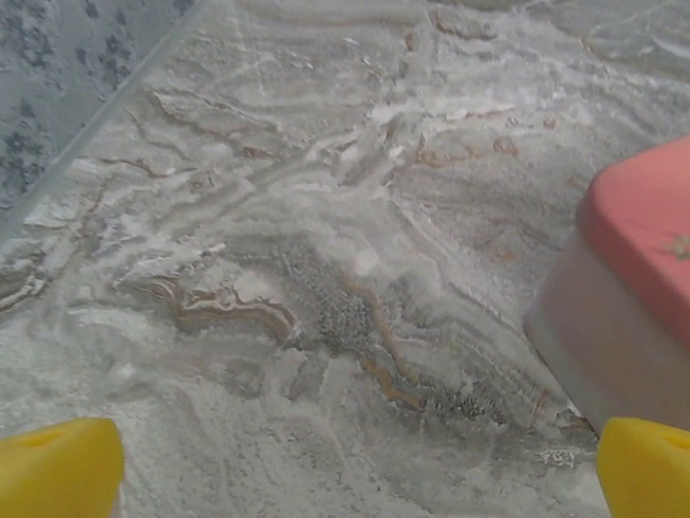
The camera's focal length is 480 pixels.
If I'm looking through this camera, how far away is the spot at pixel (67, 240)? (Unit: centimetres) 23.3cm
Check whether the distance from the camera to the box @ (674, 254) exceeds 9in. no
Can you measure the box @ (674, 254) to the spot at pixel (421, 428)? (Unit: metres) 0.103m
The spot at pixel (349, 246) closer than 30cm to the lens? yes
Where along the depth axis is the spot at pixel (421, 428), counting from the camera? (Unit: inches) 7.1in
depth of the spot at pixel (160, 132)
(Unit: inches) 10.9in
